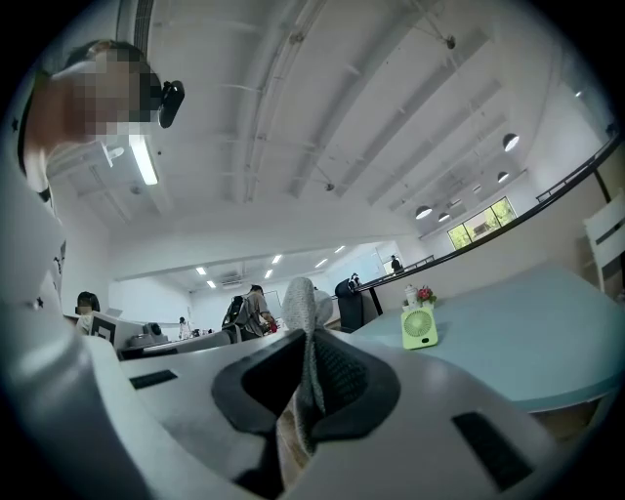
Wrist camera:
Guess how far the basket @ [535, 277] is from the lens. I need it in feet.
I can't see the basket here.
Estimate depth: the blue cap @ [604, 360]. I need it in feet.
The camera can't see the blue cap from here.
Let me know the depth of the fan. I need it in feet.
1.5 ft
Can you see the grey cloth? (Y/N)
Y
